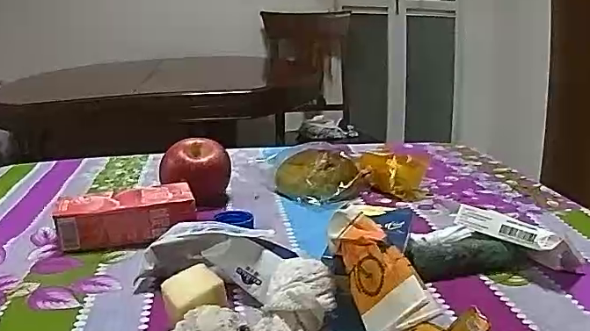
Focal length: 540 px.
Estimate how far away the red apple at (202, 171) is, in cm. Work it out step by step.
Real size ~ 7.6 cm
Edges: (161, 161), (229, 178)
Size in the image = sqrt((229 - 161)**2 + (178 - 161)**2) = 70 px
Depth = focal length * real size / size in the image = 540 * 7.6 / 70 = 58.6 cm
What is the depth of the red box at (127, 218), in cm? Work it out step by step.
Real size ~ 13.1 cm
Edges: (56, 228), (196, 209)
Size in the image = sqrt((196 - 56)**2 + (228 - 209)**2) = 141 px
Depth = focal length * real size / size in the image = 540 * 13.1 / 141 = 50.2 cm
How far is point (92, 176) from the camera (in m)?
0.73
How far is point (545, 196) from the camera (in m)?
0.57
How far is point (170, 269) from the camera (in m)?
0.42
